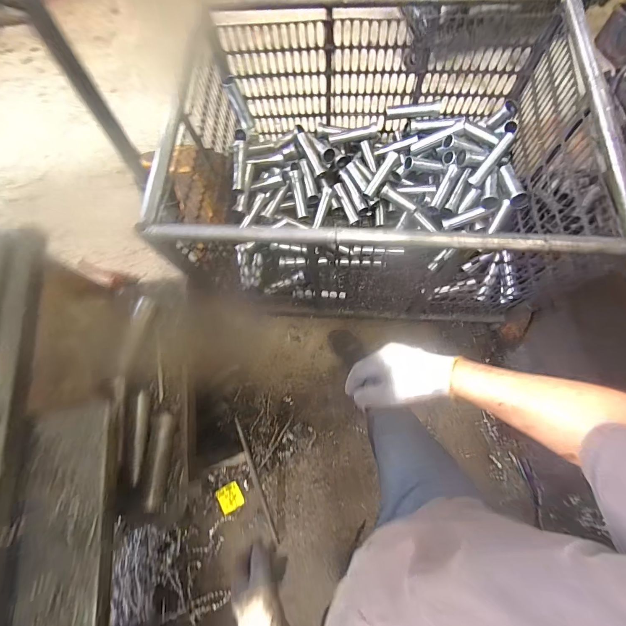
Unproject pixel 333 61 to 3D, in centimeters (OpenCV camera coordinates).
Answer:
(6.5, -82.1, 104.0)

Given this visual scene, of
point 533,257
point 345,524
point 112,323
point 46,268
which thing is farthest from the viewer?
point 345,524

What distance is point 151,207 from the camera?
2.432 feet

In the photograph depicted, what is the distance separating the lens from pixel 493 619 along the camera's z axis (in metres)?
0.203

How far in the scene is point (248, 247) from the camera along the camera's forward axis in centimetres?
124.5

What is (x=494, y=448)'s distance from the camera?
118.2cm

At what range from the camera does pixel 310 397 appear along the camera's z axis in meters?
1.274

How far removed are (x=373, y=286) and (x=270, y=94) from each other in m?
0.784

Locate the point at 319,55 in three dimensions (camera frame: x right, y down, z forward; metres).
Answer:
(0.020, -0.830, 1.026)

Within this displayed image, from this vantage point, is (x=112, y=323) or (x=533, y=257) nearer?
(x=112, y=323)

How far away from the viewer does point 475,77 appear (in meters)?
1.050

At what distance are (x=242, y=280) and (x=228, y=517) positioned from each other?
2.708ft

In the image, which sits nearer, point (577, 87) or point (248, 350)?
point (577, 87)

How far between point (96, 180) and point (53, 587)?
1.695 meters

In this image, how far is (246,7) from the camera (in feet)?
2.974

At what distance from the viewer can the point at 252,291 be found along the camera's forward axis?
1.279 meters

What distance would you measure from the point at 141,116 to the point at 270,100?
977 mm

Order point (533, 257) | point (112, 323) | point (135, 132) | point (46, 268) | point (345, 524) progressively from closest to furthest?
point (46, 268) < point (112, 323) < point (533, 257) < point (345, 524) < point (135, 132)

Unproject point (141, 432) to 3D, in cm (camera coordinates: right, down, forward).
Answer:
(-36.0, 24.9, 70.8)

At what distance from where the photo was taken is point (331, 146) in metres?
1.261

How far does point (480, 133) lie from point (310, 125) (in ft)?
2.047

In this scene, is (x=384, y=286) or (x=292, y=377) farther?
(x=292, y=377)

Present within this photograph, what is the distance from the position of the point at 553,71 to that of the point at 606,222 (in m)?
0.494
